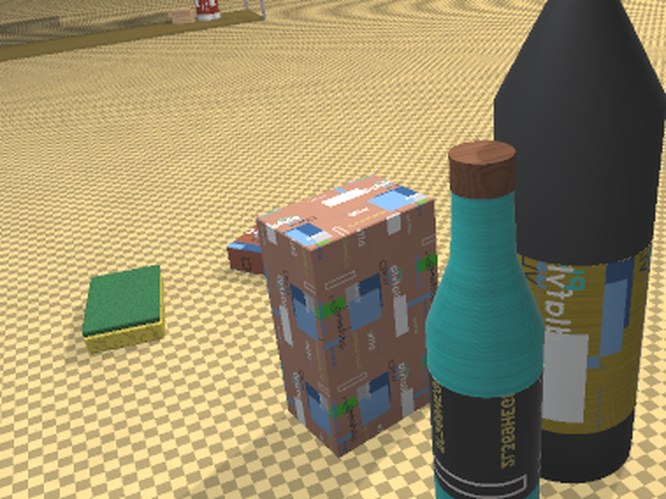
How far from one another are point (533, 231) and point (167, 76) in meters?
1.291

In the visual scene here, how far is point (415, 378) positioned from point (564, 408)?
0.117 meters

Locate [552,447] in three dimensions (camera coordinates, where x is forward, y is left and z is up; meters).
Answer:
(0.430, -0.134, -0.120)

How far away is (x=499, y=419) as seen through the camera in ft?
1.157

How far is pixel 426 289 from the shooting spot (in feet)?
1.563

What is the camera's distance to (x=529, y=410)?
14.08 inches

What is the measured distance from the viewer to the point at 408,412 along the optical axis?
0.509 m

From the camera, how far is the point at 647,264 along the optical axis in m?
0.385

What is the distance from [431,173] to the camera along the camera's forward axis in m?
0.905

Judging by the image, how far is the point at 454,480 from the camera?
383 mm

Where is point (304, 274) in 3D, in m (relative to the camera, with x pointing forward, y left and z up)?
(0.426, 0.016, -0.015)

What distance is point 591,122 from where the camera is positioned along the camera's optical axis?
0.332 meters

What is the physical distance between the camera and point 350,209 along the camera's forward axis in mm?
450

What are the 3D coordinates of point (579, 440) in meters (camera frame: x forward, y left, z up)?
(0.423, -0.147, -0.114)
